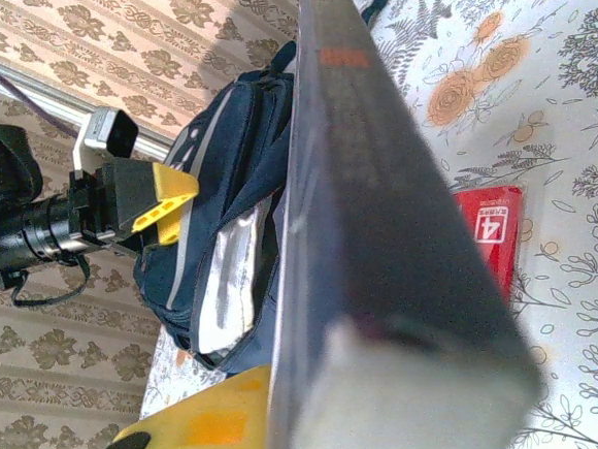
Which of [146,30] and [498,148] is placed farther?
[146,30]

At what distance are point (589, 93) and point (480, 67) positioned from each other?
8.7cm

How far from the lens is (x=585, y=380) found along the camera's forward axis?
17.6 cm

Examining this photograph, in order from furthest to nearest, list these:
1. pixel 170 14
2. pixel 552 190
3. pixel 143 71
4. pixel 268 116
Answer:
pixel 143 71 → pixel 170 14 → pixel 268 116 → pixel 552 190

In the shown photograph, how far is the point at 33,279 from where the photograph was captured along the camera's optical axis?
0.704m

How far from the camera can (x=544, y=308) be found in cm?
20.0

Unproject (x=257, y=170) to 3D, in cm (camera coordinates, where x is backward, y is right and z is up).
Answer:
(-31.6, -3.3, 4.2)

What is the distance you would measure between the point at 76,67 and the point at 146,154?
21.8 cm

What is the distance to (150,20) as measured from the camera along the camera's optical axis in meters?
0.642

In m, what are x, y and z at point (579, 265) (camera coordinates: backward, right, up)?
(-0.193, 0.136, -0.020)

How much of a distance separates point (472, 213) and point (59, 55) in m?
0.785

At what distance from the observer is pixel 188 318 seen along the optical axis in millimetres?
363

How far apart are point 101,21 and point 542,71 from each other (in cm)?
66.6

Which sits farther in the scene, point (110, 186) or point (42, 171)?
point (42, 171)

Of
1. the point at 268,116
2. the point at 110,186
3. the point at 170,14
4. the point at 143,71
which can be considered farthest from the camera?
the point at 143,71

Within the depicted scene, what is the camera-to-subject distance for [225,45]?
671 mm

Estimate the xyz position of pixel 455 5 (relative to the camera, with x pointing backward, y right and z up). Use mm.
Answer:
(-339, 132, 184)

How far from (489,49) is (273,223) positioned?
202mm

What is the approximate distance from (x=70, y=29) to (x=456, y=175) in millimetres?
698

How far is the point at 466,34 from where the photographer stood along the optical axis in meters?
0.315

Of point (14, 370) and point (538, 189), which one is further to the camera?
point (14, 370)

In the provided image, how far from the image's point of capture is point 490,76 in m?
0.281

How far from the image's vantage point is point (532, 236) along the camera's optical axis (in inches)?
8.57
